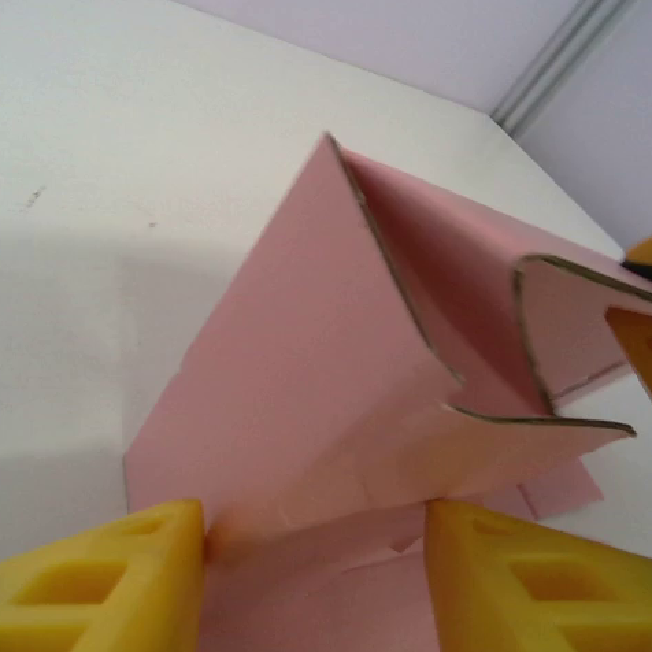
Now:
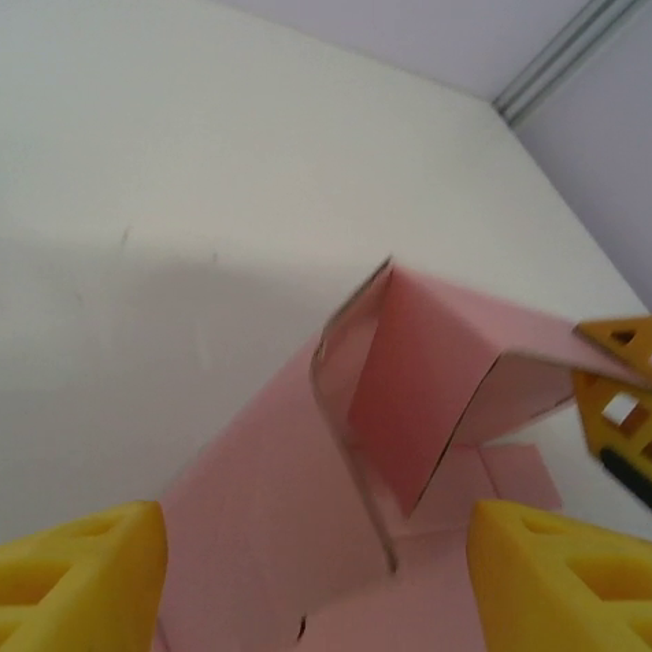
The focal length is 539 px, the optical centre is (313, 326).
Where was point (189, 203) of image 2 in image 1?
[124, 171]
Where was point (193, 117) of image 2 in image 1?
[141, 95]
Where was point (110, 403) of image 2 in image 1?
out of view
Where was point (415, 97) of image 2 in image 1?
[405, 103]
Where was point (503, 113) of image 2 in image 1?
[502, 124]
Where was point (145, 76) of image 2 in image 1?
[87, 55]
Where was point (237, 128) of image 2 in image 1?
[194, 109]
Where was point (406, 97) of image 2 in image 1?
[394, 102]
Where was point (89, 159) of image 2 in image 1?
[0, 120]
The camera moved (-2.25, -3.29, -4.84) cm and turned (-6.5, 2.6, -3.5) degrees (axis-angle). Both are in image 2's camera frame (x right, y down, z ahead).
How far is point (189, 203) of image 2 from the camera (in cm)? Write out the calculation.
In image 1: (124, 171)
Lens distortion: small
With the camera's turn undone = (124, 171) rotated by (6.5, -2.6, 3.5) degrees = (100, 86)
Parallax in y = 86 − 203 = -117 px
Pixels from centre = 86 − 326 = -240 px
Depth = (focal length × move down − pixels from centre × move ahead) / parallax = (539 × (-3.29) − (-240) × (-4.84)) / (-117) = (-1773.31 − 1161.6) / (-117) = -2934.91 / (-117) = 25.1 cm
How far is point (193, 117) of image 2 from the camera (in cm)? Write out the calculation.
In image 1: (141, 95)
Lens distortion: small
With the camera's turn undone = (141, 95) rotated by (6.5, -2.6, 3.5) degrees = (120, 2)
Parallax in y = 2 − 117 = -115 px
Pixels from centre = 2 − 326 = -324 px
Depth = (focal length × move down − pixels from centre × move ahead) / parallax = (539 × (-3.29) − (-324) × (-4.84)) / (-115) = (-1773.31 − 1568.16) / (-115) = -3341.47 / (-115) = 29.1 cm
